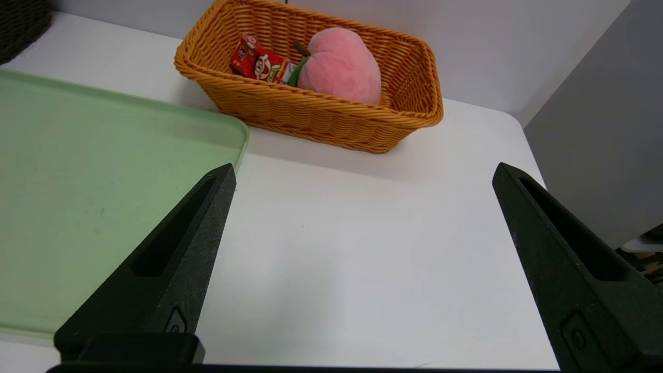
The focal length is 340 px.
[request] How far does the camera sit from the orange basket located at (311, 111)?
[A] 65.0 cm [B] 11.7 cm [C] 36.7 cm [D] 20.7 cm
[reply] C
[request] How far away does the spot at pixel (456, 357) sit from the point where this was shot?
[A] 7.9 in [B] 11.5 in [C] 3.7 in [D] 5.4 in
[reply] B
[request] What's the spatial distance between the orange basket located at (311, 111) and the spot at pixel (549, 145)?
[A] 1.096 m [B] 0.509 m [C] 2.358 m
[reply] B
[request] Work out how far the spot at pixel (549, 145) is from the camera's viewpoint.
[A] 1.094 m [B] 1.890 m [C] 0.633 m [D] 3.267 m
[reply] C
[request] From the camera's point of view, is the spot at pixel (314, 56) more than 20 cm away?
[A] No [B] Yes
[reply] B
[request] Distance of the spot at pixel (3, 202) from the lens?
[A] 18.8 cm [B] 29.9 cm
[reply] B
